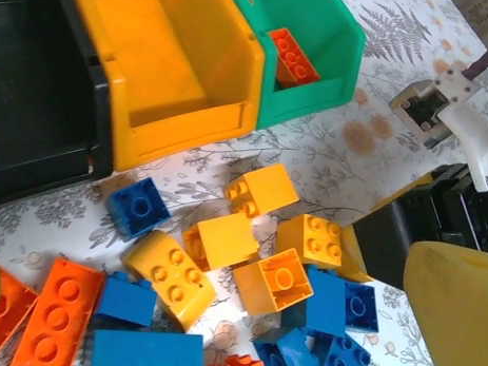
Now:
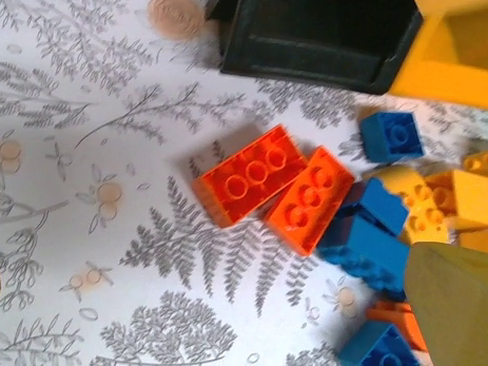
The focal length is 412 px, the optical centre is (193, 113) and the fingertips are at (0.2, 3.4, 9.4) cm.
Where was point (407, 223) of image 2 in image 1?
[164, 299]
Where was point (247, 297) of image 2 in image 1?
out of view
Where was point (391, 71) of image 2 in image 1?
[104, 154]
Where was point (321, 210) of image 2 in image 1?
[74, 326]
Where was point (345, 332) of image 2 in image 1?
out of view
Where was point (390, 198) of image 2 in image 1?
[133, 290]
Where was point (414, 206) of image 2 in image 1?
[170, 276]
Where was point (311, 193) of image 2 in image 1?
[57, 314]
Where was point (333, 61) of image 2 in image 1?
[40, 169]
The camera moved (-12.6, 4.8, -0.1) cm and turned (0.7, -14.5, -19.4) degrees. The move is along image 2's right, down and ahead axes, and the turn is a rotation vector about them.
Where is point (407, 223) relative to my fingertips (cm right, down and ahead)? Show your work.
In image 1: (164, 299)
Lens distortion: small
Without the rotation = (164, 299) rotated by (-0.7, 14.5, 19.4) degrees = (206, 301)
Disparity in x = 206 - 407 = -201 px
Pixels from centre = 206 - 193 = 13 px
Depth = (focal length * move right - pixels from centre * move ahead) / disparity = (412 * (-12.6) - 13 * (-0.1)) / (-201) = (-5191.2 - (-1.3)) / (-201) = -5189.9 / (-201) = 25.8 cm
Right of the camera ~ 13.6 cm
Down from the camera ~ 6.9 cm
From the fingertips = (right, down, depth) - fingertips = (13.6, 6.9, 25.8) - (0.2, 3.4, 9.4) = (13.4, 3.5, 16.4) cm
Between the fingers? no
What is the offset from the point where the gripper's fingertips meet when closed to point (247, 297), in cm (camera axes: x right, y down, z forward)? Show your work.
In image 1: out of view, so can't triangulate
Depth ~ 22.9 cm
Right of the camera = (x - centre x) * depth / focal length = (247 - 193) * 22.9 / 412 = 3.0 cm
Down from the camera = (y - centre y) * depth / focal length = (297 - 113) * 22.9 / 412 = 10.2 cm
From the fingertips = (right, down, depth) - fingertips = (3.0, 10.2, 22.9) - (0.2, 3.4, 9.4) = (2.8, 6.8, 13.5) cm
Between the fingers? no
